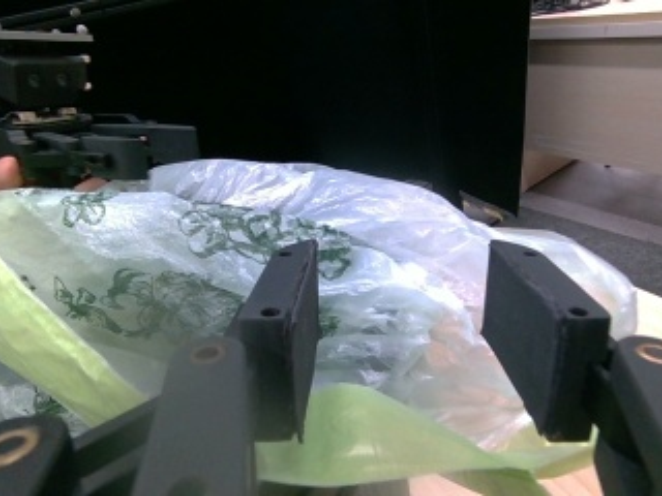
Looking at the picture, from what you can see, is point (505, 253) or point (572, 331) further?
point (505, 253)

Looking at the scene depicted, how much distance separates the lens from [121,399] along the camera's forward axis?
0.493ft

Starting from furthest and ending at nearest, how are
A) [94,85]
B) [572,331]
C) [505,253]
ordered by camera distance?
[94,85] > [505,253] > [572,331]

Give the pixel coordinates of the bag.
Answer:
(381, 300)

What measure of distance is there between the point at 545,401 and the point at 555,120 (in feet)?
6.027

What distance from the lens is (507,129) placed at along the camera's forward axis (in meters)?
1.432

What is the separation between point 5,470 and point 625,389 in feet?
0.257

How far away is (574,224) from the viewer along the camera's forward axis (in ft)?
5.527

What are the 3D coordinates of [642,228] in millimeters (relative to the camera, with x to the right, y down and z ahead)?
(1140, -72, 1558)

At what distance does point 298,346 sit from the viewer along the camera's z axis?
0.084m

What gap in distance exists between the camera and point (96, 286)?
15.6 centimetres

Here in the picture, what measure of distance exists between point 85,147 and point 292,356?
0.796 ft

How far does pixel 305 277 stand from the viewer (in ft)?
0.308

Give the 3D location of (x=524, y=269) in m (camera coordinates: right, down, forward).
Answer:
(0.039, 0.004, 0.088)

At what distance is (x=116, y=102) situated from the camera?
117.7 centimetres

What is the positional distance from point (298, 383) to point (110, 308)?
0.103 m

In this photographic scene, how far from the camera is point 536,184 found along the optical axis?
6.570ft

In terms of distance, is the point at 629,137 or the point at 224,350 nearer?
the point at 224,350
